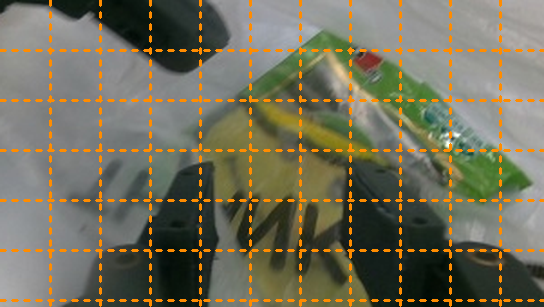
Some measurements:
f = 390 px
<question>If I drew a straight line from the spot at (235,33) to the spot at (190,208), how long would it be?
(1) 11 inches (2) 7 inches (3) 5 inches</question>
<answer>2</answer>
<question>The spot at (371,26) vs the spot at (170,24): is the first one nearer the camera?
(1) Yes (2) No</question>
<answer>2</answer>
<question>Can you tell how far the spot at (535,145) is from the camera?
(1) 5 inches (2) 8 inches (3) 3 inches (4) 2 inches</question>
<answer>2</answer>
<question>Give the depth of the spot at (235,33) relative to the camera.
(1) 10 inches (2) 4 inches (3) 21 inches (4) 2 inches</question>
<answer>1</answer>
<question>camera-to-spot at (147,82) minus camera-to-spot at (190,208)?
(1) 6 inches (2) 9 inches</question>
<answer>1</answer>
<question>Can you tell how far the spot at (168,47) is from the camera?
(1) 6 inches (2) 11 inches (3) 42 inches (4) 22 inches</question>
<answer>1</answer>
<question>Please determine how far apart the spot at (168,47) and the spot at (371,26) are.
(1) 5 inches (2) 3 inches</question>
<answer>1</answer>
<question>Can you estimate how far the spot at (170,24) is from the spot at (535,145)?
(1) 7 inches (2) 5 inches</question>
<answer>1</answer>
